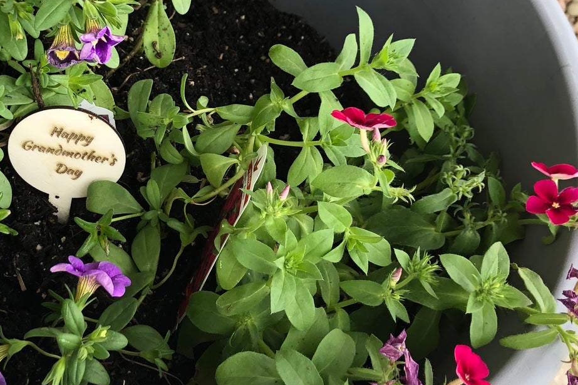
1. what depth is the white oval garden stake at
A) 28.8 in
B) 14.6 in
A
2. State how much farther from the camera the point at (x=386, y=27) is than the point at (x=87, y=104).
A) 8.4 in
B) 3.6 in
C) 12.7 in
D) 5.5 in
D
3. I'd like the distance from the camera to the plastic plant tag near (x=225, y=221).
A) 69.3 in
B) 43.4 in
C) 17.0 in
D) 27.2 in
D
